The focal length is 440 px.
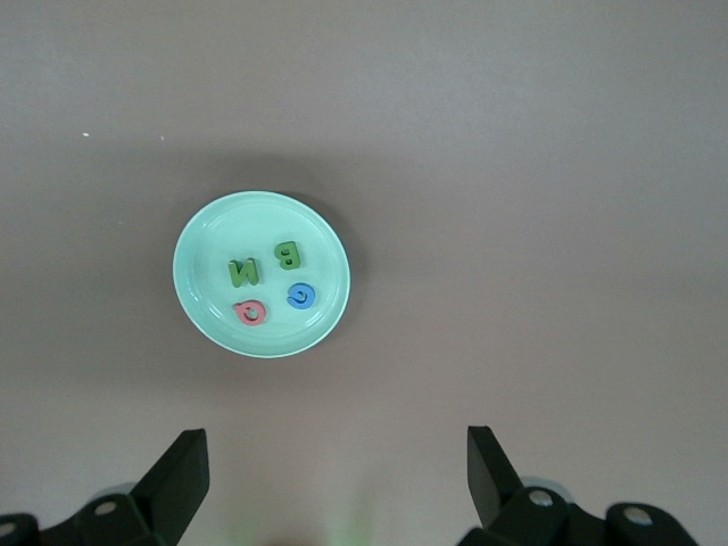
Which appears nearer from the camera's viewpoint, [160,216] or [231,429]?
[160,216]

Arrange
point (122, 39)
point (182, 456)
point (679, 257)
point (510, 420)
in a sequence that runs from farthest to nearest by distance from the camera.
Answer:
point (510, 420) → point (679, 257) → point (122, 39) → point (182, 456)

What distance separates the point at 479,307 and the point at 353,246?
0.557 feet

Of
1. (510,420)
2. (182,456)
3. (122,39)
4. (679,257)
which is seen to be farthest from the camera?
(510,420)

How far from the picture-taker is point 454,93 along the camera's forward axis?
0.456 meters

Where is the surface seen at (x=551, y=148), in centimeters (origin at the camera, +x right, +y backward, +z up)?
(19.9, -47.3, 13.7)

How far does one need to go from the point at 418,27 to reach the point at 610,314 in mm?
397

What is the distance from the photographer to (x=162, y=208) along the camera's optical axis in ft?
1.617

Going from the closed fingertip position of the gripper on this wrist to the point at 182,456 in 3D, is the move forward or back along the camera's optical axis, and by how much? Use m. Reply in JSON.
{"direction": "back", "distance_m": 0.036}

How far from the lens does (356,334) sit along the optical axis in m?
0.543

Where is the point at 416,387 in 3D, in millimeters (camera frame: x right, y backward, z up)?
(65, -568, -145)

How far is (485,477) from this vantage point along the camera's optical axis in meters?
0.123

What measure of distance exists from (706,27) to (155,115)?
0.569 meters

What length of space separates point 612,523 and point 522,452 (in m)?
0.565

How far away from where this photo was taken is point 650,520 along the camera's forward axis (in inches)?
3.62

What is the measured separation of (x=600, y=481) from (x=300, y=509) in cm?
42.9

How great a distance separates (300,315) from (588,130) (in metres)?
0.381

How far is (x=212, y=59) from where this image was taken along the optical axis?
0.445 meters

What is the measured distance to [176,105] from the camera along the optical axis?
45.9cm

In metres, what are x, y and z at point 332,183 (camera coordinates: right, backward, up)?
(-0.037, -0.485, 0.100)

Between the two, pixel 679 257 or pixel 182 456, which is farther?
pixel 679 257

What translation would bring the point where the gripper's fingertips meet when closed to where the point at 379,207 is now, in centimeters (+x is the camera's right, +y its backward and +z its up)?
(2.5, -33.0, 13.5)

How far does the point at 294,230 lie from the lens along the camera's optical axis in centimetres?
49.7

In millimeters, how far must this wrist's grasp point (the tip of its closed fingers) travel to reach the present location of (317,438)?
462

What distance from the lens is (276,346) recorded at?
20.84 inches

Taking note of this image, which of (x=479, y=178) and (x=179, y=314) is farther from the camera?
(x=179, y=314)

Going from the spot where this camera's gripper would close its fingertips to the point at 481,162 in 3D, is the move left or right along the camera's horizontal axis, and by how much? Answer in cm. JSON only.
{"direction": "right", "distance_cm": 13.6}
